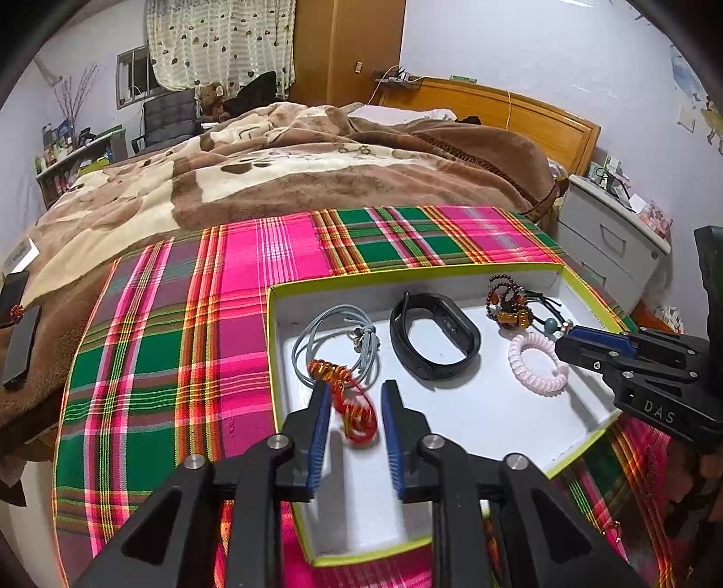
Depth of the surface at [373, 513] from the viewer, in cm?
10.8

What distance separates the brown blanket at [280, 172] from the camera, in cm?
55.4

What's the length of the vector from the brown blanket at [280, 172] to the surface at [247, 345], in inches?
20.7

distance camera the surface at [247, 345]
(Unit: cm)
17.2

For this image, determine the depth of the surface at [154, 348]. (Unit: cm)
16.0

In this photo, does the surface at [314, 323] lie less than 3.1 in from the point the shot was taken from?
no

